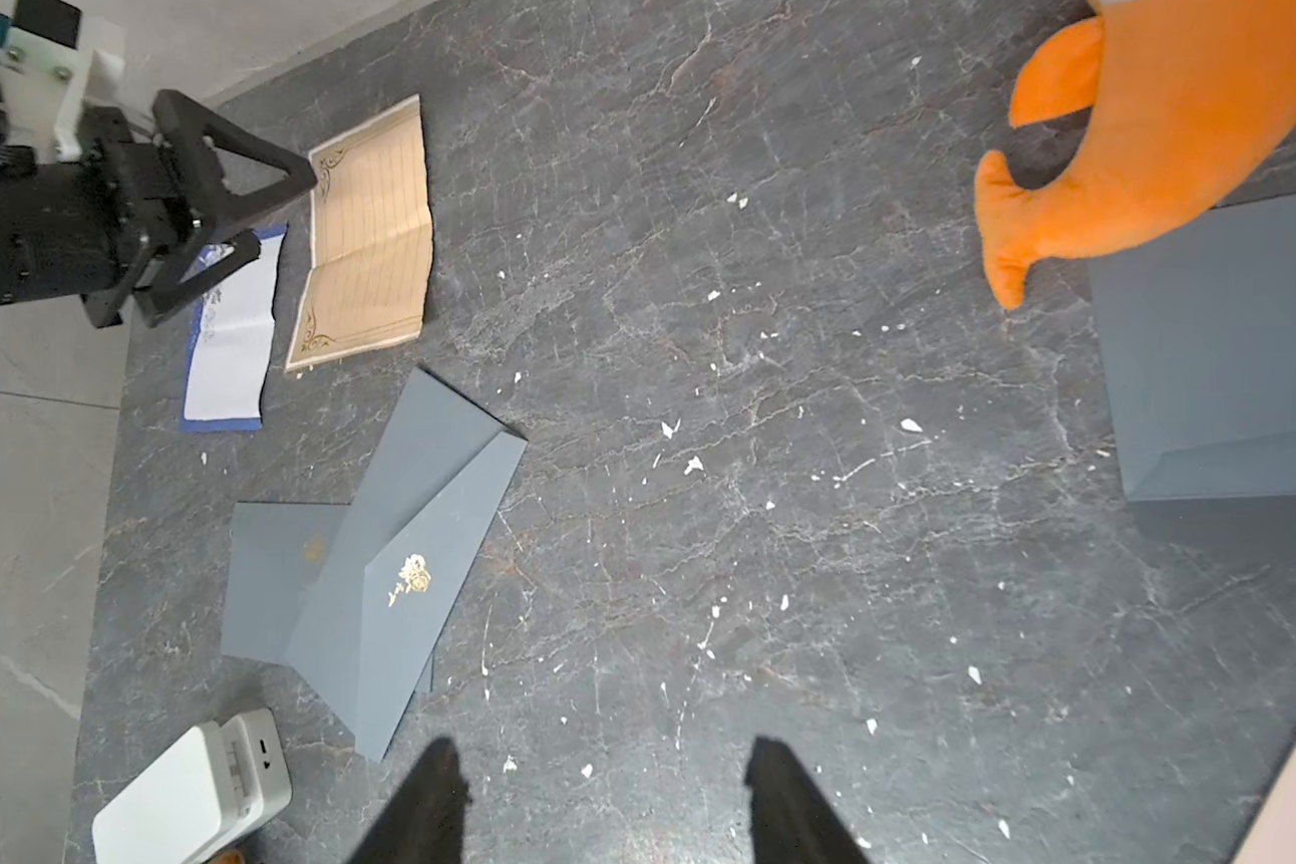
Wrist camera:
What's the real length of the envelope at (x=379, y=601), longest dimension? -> Around 8.5 in, longest side.
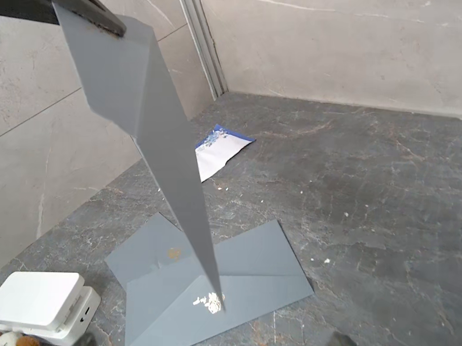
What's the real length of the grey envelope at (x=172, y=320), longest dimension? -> Around 8.6 in, longest side.
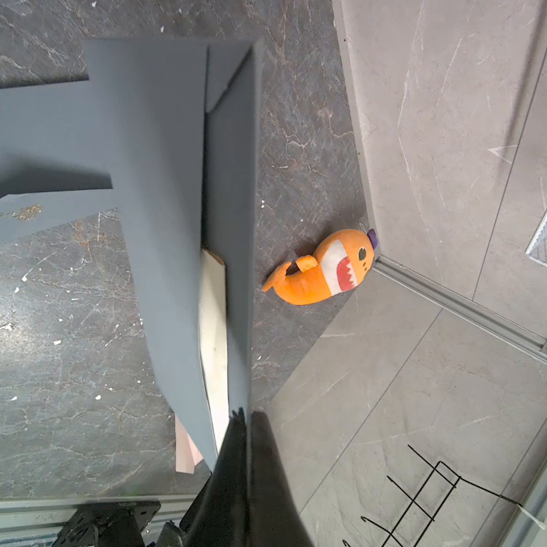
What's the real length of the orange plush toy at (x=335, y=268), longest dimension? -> Around 8.4 in, longest side.
